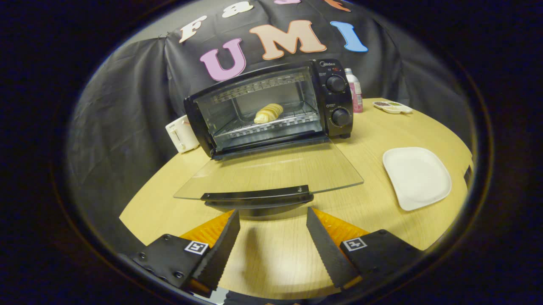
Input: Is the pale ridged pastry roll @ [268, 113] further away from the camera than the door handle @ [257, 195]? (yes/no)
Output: Yes
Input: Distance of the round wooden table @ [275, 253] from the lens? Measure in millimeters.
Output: That's 112 mm.
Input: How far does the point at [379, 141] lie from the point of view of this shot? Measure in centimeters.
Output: Looks like 25.5 cm.
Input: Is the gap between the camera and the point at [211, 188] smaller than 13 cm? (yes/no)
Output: No
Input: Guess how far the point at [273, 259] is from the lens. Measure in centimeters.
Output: Somewhere near 10.6 cm.
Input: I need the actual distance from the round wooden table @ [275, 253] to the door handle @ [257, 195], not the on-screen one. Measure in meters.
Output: Looks like 0.079 m.
